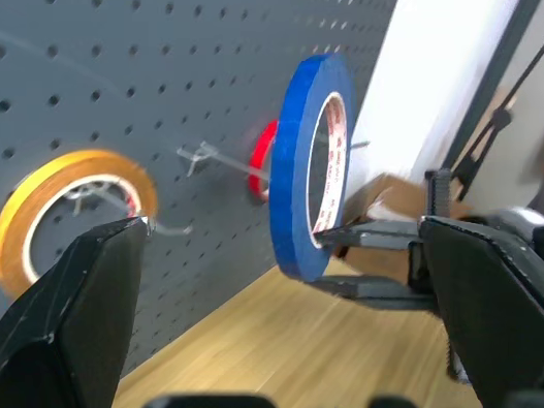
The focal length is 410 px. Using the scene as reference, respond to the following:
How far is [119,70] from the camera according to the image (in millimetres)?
218

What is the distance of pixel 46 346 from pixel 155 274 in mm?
282

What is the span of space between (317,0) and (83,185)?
0.26m

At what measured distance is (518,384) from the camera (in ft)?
0.24

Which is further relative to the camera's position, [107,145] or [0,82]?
[107,145]

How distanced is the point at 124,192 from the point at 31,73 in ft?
0.31

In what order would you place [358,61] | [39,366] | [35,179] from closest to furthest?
[39,366] < [35,179] < [358,61]

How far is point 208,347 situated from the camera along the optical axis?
0.42 m

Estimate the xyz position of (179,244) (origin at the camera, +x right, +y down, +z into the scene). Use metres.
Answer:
(-0.078, 0.034, 0.341)

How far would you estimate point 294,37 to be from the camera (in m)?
0.35

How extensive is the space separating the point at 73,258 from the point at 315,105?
0.12m

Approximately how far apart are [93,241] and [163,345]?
350 mm

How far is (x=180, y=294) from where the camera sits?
1.243 feet

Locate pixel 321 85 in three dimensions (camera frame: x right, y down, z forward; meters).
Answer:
(0.022, -0.053, 0.180)

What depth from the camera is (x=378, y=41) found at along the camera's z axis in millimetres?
497

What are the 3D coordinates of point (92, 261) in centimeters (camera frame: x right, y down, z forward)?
(-3.3, 1.1, 7.3)

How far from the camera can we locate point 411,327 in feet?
1.72

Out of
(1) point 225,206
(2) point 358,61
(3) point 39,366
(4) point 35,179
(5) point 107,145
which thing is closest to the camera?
(3) point 39,366

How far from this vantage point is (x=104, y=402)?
0.07 metres

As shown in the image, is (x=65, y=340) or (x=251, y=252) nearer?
(x=65, y=340)

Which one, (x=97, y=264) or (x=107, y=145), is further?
(x=107, y=145)

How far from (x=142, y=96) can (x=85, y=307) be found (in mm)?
196

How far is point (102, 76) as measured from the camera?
211 mm
